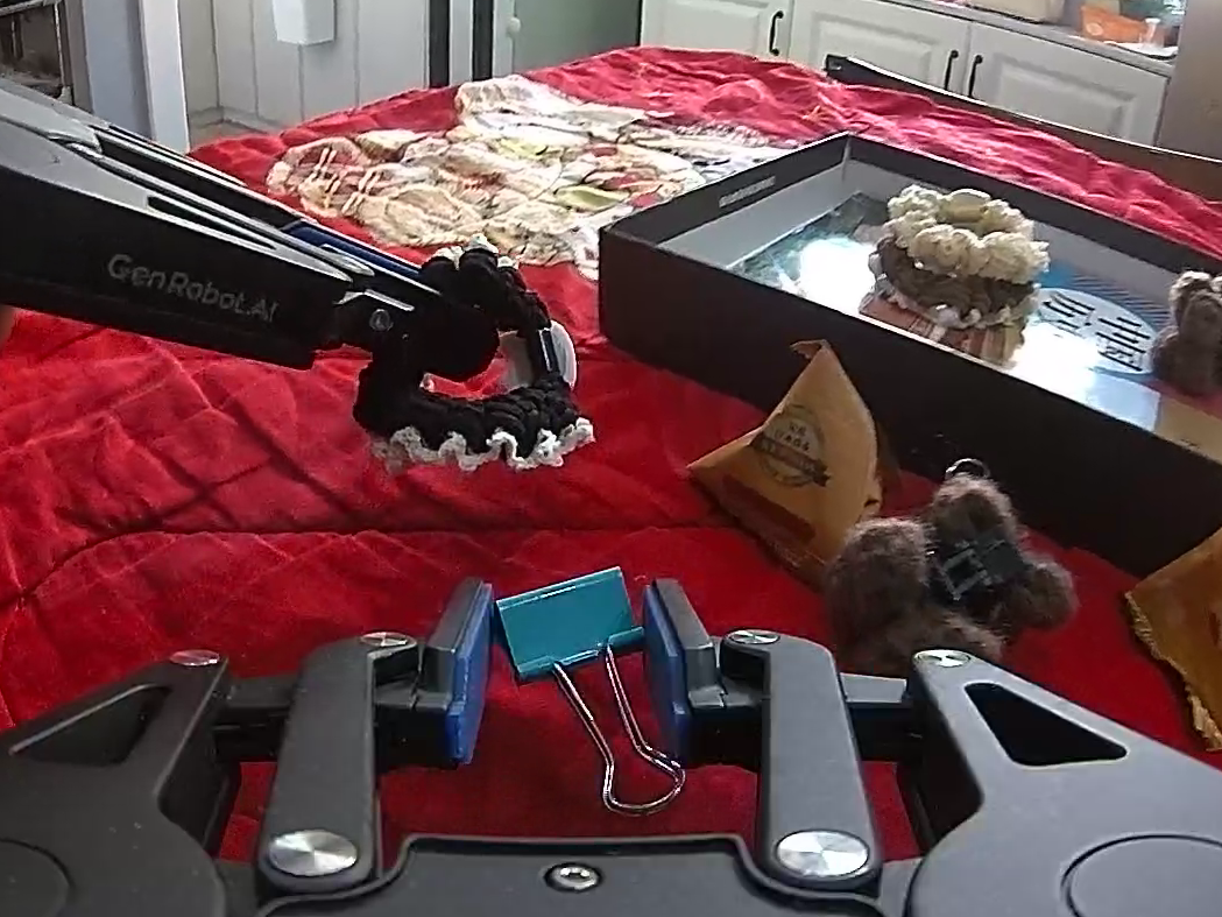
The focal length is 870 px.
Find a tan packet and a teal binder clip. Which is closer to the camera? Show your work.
Tan packet: pixel (798, 479), depth ≈ 20.5 cm
Teal binder clip: pixel (559, 626), depth ≈ 13.2 cm
Comparison: 13.2 < 20.5
Answer: teal binder clip
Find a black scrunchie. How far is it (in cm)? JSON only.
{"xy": [390, 400], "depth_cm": 19.9}
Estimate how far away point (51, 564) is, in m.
0.196
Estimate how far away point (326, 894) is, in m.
0.052
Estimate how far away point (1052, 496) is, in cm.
21.5
